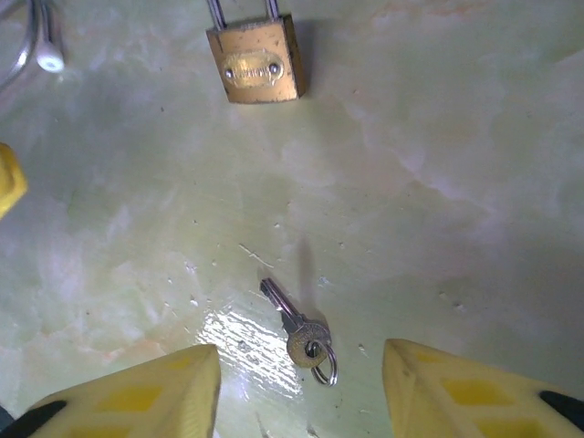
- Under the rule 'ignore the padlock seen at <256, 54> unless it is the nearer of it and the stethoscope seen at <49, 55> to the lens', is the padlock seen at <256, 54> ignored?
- No
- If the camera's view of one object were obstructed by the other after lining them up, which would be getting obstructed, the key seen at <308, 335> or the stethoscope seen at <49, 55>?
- The stethoscope
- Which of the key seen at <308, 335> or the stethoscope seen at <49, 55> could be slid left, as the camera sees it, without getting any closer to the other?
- The stethoscope
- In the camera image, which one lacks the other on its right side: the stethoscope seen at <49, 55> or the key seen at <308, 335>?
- The key
